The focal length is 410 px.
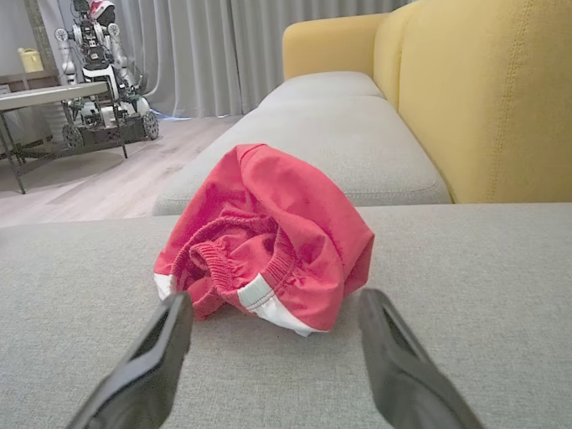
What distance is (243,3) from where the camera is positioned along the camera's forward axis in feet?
12.280

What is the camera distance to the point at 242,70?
12.910 feet

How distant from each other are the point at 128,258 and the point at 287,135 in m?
0.659

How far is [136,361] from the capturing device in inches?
3.19

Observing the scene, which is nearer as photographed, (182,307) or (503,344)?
(182,307)

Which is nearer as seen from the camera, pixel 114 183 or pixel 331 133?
pixel 331 133

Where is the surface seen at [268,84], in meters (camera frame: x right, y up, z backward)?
(-0.164, 1.172, -3.942)

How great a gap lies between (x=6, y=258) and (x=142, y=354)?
0.502 m

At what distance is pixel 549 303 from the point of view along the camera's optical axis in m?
0.315

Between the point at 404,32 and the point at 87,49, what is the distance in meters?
2.230

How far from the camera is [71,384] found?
0.275 m

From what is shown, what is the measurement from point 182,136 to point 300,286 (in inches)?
124.43

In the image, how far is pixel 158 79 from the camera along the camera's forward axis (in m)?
4.046

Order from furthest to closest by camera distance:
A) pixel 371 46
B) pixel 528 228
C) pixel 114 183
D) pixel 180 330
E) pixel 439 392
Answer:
pixel 371 46
pixel 114 183
pixel 528 228
pixel 180 330
pixel 439 392

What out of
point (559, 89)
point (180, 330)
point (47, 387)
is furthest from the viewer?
point (559, 89)

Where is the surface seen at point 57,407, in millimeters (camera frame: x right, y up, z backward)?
(-154, -129, -258)

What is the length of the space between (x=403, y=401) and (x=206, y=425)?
19.7 cm

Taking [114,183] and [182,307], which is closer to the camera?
[182,307]

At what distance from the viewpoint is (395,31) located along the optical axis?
1788 millimetres

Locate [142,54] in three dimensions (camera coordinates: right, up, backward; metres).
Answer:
(-1.332, 1.472, -3.992)

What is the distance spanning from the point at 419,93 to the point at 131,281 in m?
1.029

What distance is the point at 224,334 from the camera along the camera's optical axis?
30.5 cm

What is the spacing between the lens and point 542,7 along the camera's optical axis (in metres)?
0.580
